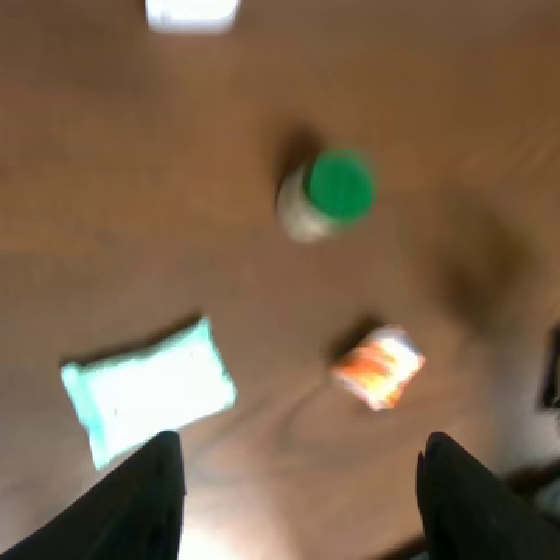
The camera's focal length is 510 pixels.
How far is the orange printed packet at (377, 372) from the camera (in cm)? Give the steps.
Physical size ≈ 8.0 cm
Opposite edges: (356, 394), (410, 340)
Size in pixels = √((410 − 356)² + (394 − 340)²) = 76 px
Depth = focal length × physical size / size in pixels = 510 × 8.0 / 76 = 53.7 cm
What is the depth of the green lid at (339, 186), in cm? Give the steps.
Physical size ≈ 6.5 cm
Opposite edges: (339, 151), (339, 221)
Size in pixels = 221 − 151 = 70 px
Depth = focal length × physical size / size in pixels = 510 × 6.5 / 70 = 47.4 cm
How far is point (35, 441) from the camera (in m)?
0.415
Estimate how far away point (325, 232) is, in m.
0.500
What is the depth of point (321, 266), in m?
0.534
